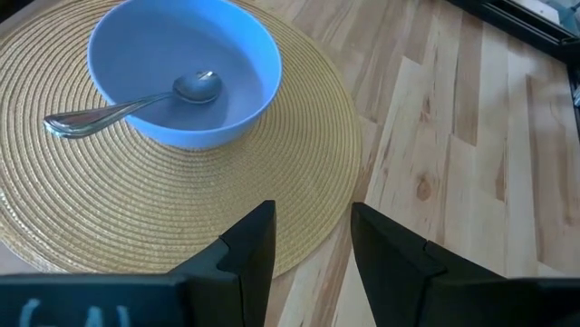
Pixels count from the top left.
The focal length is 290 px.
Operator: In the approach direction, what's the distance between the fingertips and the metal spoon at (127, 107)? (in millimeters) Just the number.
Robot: 104
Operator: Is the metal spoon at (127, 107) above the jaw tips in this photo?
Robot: Yes
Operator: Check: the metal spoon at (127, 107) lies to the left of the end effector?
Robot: Yes
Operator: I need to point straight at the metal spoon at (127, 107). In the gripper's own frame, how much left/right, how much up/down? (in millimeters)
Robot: left: 123, up: 25
